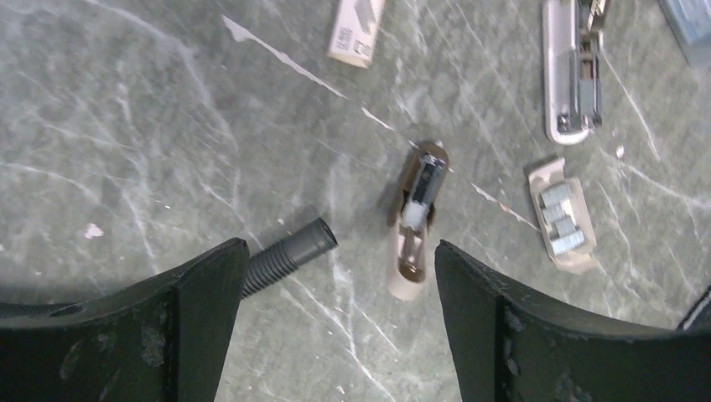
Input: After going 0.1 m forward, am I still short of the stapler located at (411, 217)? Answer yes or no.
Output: No.
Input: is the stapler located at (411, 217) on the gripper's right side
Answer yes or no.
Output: Yes.
